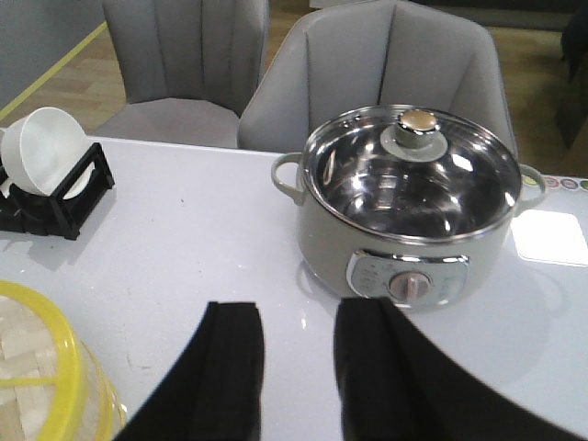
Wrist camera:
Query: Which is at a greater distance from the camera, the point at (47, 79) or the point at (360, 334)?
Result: the point at (47, 79)
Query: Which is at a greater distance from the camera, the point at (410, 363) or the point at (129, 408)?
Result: the point at (129, 408)
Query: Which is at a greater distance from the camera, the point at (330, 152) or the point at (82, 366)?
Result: the point at (330, 152)
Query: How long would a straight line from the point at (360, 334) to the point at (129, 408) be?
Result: 42.6 centimetres
